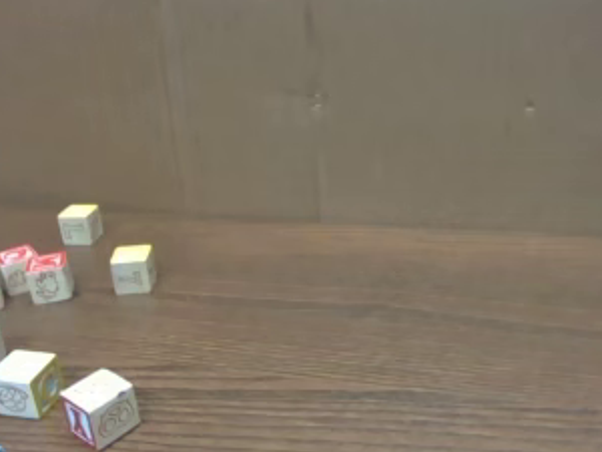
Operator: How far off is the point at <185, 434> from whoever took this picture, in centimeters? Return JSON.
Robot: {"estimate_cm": 37.9}
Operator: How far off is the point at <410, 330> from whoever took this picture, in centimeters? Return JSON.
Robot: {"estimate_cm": 46.6}
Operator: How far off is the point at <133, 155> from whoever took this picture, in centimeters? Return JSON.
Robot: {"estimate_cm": 69.2}
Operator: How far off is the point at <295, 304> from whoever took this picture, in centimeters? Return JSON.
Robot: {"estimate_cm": 51.0}
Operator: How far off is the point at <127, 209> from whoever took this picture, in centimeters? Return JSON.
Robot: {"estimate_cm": 72.2}
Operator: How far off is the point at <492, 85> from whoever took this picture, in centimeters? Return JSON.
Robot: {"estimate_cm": 55.6}
